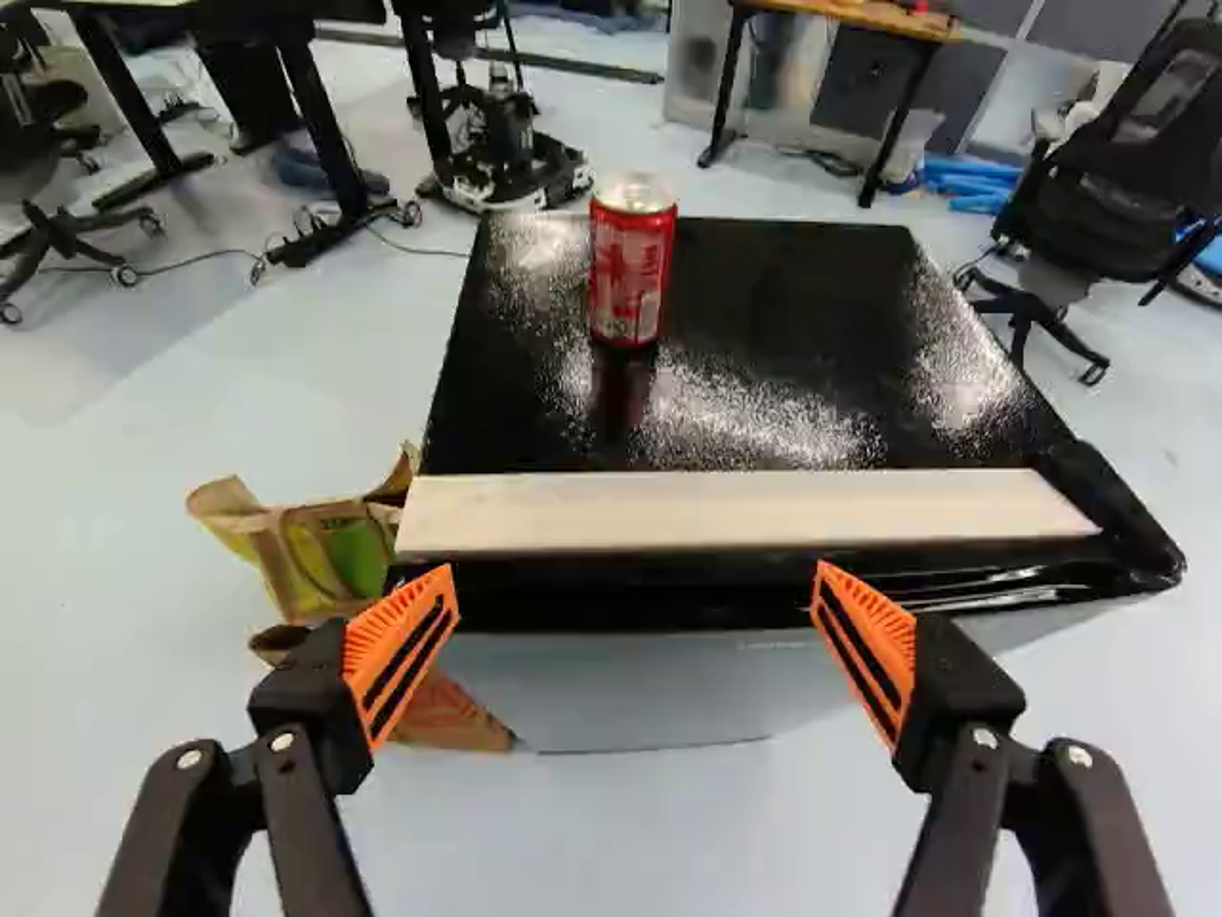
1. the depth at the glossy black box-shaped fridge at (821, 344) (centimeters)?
About 38.4 centimeters from the camera.
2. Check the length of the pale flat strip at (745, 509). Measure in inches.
Maybe 16.8 inches.
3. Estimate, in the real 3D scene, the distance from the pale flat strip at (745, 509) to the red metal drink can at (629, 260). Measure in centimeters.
Straight line: 18.4 centimeters.
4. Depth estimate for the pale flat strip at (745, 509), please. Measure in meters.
Roughly 0.278 meters.
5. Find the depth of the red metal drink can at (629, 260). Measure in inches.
12.2 inches, roughly.
